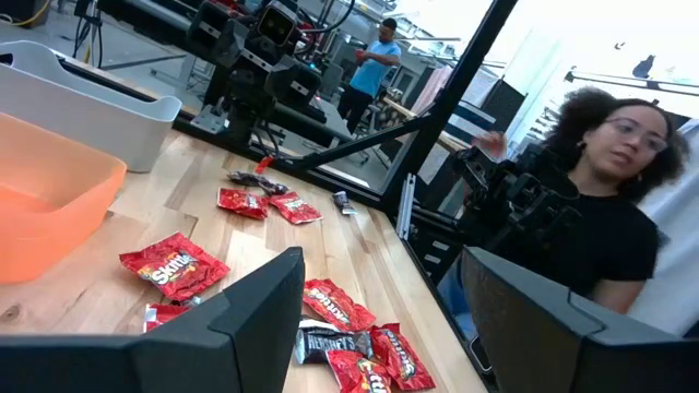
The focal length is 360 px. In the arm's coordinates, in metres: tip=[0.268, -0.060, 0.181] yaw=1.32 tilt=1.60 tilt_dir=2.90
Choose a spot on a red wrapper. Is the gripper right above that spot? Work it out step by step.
Red wrapper: pixel (360, 374)
Where the gripper would land: below the image
Offset right in the image: about 0.086 m
Offset up in the image: about 0.149 m
Image right, in the arm's axes = (cos(yaw), sin(yaw)) = (cos(1.32), sin(1.32)) = (0.248, 0.969)
Image up, in the arm's axes = (-sin(yaw), cos(yaw)) = (-0.969, 0.248)
Move = offset right * image right + offset up * image up = 0.086 * (0.248, 0.969) + 0.149 * (-0.969, 0.248) = (-0.123, 0.120) m
New position = tip + move = (0.268, -0.060) + (-0.123, 0.120) = (0.145, 0.060) m
Length of the move = sqrt((-0.123)^2 + 0.120^2) = 0.172 m
Lined up (within 0.02 m)? 0.172 >= 0.02, so no
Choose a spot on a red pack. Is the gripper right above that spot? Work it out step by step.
Red pack: pixel (173, 263)
Where the gripper would land: below the image
Offset right in the image: about -0.109 m
Offset up in the image: about 0.194 m
Image right, in the arm's axes = (cos(yaw), sin(yaw)) = (cos(1.32), sin(1.32)) = (0.248, 0.969)
Image up, in the arm's axes = (-sin(yaw), cos(yaw)) = (-0.969, 0.248)
Move = offset right * image right + offset up * image up = -0.109 * (0.248, 0.969) + 0.194 * (-0.969, 0.248) = (-0.215, -0.058) m
New position = tip + move = (0.268, -0.060) + (-0.215, -0.058) = (0.053, -0.118) m
Length of the move = sqrt((-0.215)^2 + (-0.058)^2) = 0.223 m
Lined up (within 0.02 m)? 0.223 >= 0.02, so no
